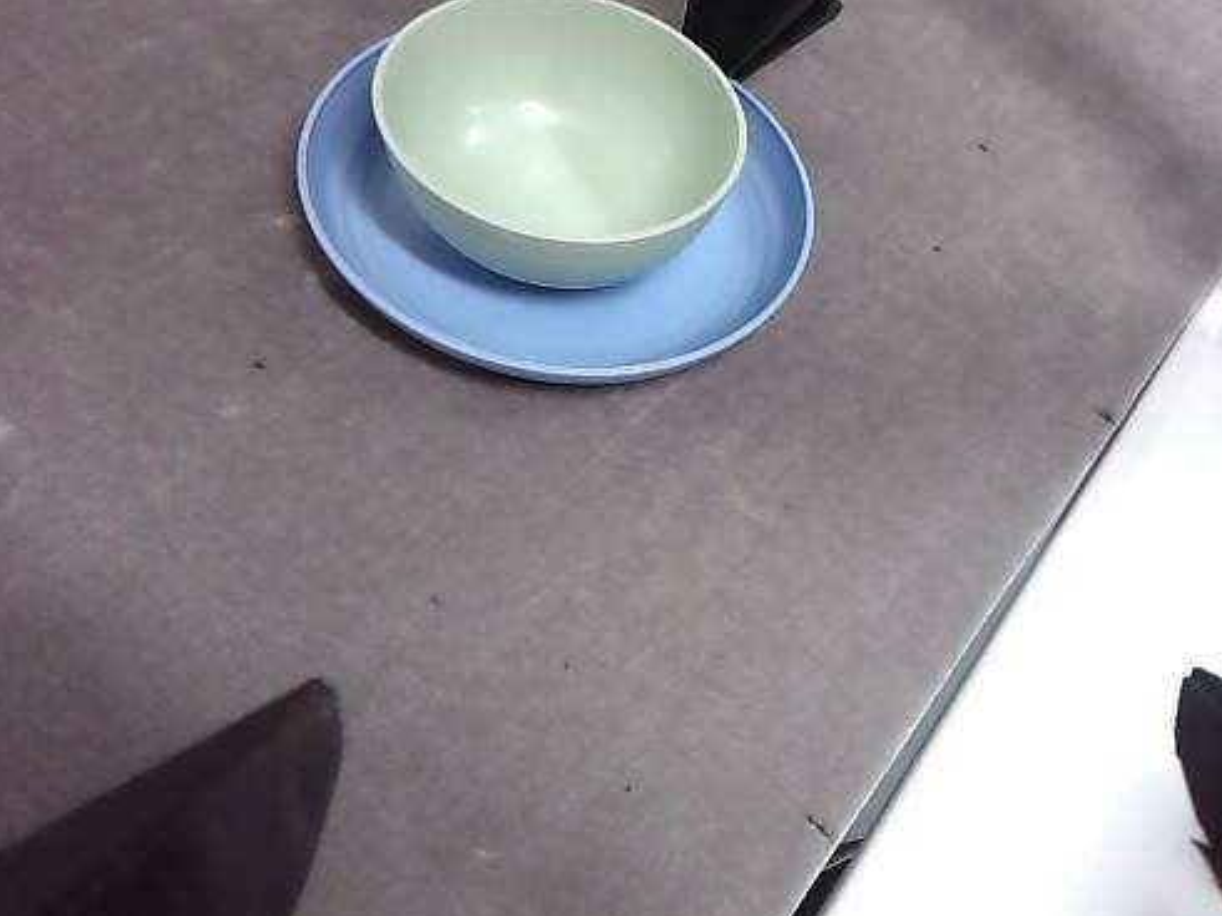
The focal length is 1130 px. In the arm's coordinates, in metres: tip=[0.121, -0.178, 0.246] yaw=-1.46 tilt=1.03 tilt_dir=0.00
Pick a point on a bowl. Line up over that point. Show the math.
Bowl: at (558, 123)
Spot straight below the gripper: below the picture
Gap right in the picture ≈ -0.053 m
Gap up in the picture ≈ 0.346 m
Picture right, in the arm's axes = (cos(yaw), sin(yaw)) = (cos(-1.46), sin(-1.46)) = (0.111, -0.994)
Picture up, in the arm's axes = (-sin(yaw), cos(yaw)) = (0.994, 0.111)
Move = gap right × picture right + gap up × picture up = -0.053 × (0.111, -0.994) + 0.346 × (0.994, 0.111) = (0.338, 0.091) m
New position = tip + move = (0.121, -0.178) + (0.338, 0.091) = (0.459, -0.087) m
Distance to move = √(0.338² + 0.091²) = 0.350 m
Lined up before moving (within 0.02 m)? 0.350 ≥ 0.02, so no
